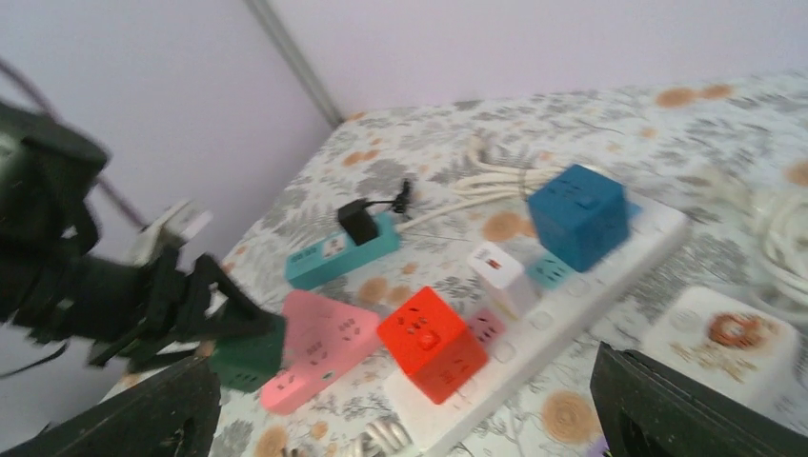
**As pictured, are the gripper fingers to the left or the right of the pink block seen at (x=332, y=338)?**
Right

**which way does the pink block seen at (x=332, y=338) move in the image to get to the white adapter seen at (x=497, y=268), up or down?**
Up

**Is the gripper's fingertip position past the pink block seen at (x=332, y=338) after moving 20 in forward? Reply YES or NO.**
YES

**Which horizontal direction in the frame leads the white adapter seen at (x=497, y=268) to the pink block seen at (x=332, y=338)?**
Left

